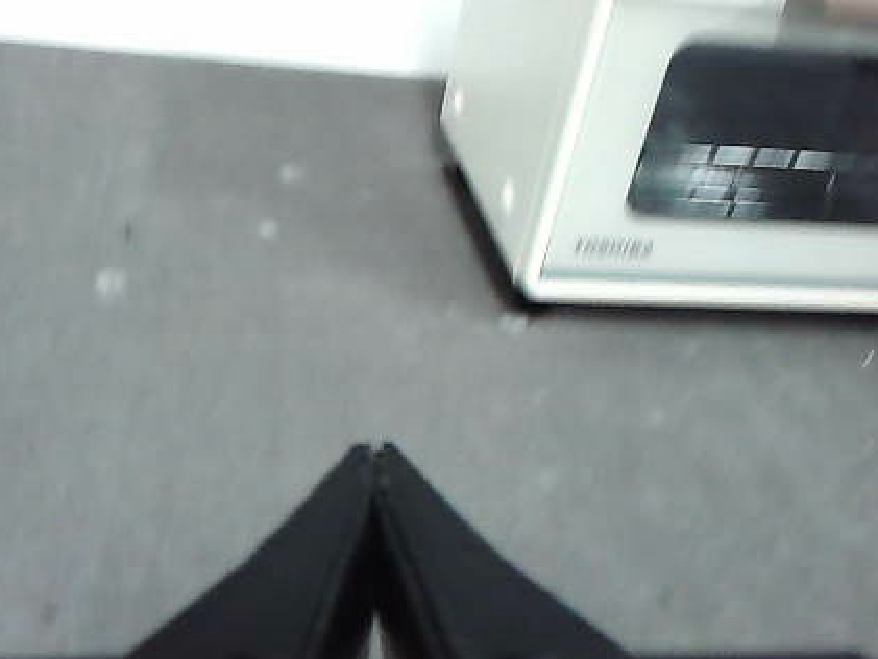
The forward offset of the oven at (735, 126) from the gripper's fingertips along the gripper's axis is 13 inches.
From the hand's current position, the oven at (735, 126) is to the right.
